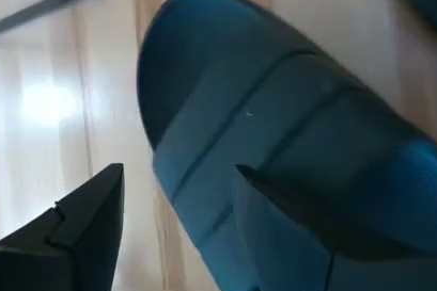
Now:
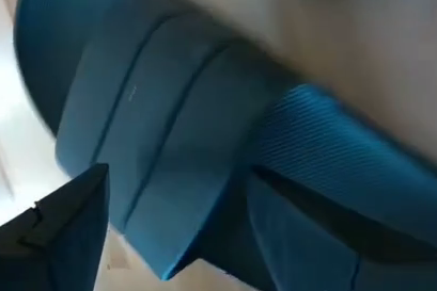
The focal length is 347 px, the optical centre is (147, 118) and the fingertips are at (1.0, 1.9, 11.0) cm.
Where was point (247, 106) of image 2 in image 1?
[360, 149]
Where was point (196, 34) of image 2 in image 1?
[324, 72]
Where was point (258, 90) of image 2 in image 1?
[374, 135]
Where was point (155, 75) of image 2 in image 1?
[272, 105]
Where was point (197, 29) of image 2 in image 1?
[325, 68]
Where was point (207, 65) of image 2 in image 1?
[330, 103]
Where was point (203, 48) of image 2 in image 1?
[329, 87]
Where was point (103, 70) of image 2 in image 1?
[217, 96]
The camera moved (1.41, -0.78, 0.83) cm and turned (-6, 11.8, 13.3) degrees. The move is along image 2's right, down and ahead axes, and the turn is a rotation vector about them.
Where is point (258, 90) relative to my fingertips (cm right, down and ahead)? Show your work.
Same point in image 1: (374, 135)
Lens distortion: too large to triangulate
Depth by eye ≈ 11.1 cm
Right of the camera = (x - centre x) · depth / focal length = (258 - 147) · 11.1 / 347 = 3.6 cm
Down from the camera = (y - centre y) · depth / focal length = (90 - 118) · 11.1 / 347 = -0.9 cm
Offset = (right, down, depth) - fingertips = (3.6, -0.9, 11.1) - (1.0, 1.9, 11.0) = (2.6, -2.8, 0.1) cm
Would closing now pinch that exact spot? no
